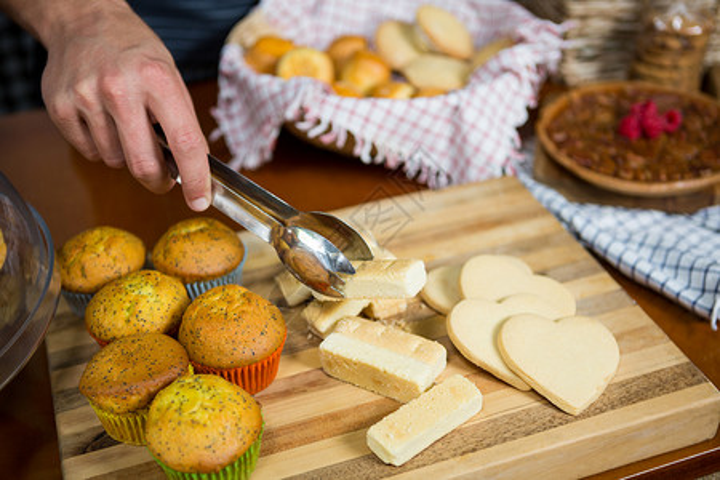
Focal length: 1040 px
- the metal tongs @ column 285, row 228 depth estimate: 0.623 meters
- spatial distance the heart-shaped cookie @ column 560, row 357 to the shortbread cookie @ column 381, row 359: 0.105 meters
